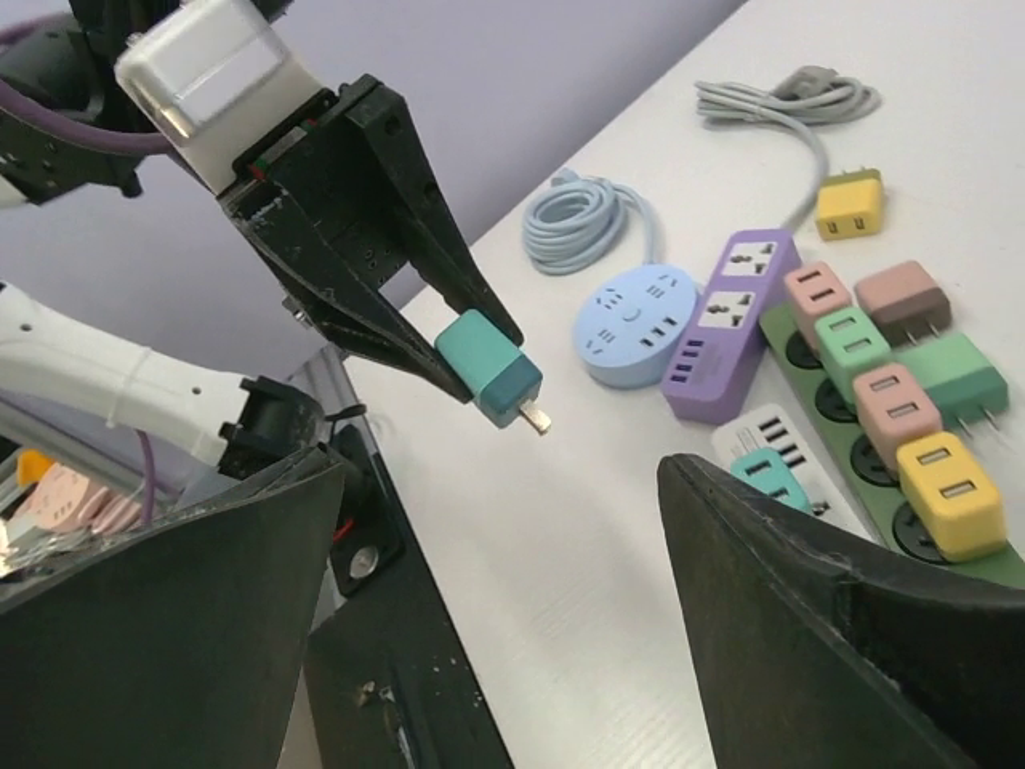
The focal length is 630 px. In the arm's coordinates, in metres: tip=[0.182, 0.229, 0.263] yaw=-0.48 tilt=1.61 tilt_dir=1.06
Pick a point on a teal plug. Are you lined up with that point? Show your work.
Teal plug: pixel (492, 367)
Where the gripper would land if it went straight down: (786, 721)
Offset right in the picture ≈ -0.043 m
Offset up in the picture ≈ 0.100 m
Picture right, in the arm's axes = (cos(yaw), sin(yaw)) = (cos(-0.48), sin(-0.48)) = (0.887, -0.462)
Picture up, in the arm's axes = (-sin(yaw), cos(yaw)) = (0.462, 0.887)
Move = offset right · picture right + offset up · picture up = -0.043 · (0.887, -0.462) + 0.100 · (0.462, 0.887) = (0.008, 0.109) m
Target = tip + move = (0.182, 0.229) + (0.008, 0.109) = (0.190, 0.338) m
Length of the move = √(0.008² + 0.109²) = 0.109 m
Lined up (within 0.02 m)? 0.109 ≥ 0.02, so no
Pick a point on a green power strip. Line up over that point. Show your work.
Green power strip: pixel (841, 433)
Where the gripper would land if it went straight down: (786, 721)
Offset right in the picture ≈ 0.077 m
Offset up in the picture ≈ 0.132 m
Picture right, in the arm's axes = (cos(yaw), sin(yaw)) = (cos(-0.48), sin(-0.48)) = (0.887, -0.462)
Picture up, in the arm's axes = (-sin(yaw), cos(yaw)) = (0.462, 0.887)
Move = offset right · picture right + offset up · picture up = 0.077 · (0.887, -0.462) + 0.132 · (0.462, 0.887) = (0.129, 0.082) m
Target = tip + move = (0.182, 0.229) + (0.129, 0.082) = (0.311, 0.311) m
Length of the move = √(0.129² + 0.082²) = 0.153 m
Lined up before the move (within 0.02 m)? 0.153 ≥ 0.02, so no
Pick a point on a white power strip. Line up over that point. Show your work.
White power strip: pixel (766, 425)
Where the gripper would land if it went straight down: (786, 721)
Offset right in the picture ≈ 0.040 m (measured parallel to the ground, though from here the point appears left of the landing spot)
Offset up in the picture ≈ 0.153 m
Picture right, in the arm's axes = (cos(yaw), sin(yaw)) = (cos(-0.48), sin(-0.48)) = (0.887, -0.462)
Picture up, in the arm's axes = (-sin(yaw), cos(yaw)) = (0.462, 0.887)
Move = offset right · picture right + offset up · picture up = 0.040 · (0.887, -0.462) + 0.153 · (0.462, 0.887) = (0.106, 0.117) m
Target = tip + move = (0.182, 0.229) + (0.106, 0.117) = (0.288, 0.346) m
Length of the move = √(0.106² + 0.117²) = 0.158 m
Lined up before the move (within 0.02 m)? 0.158 ≥ 0.02, so no
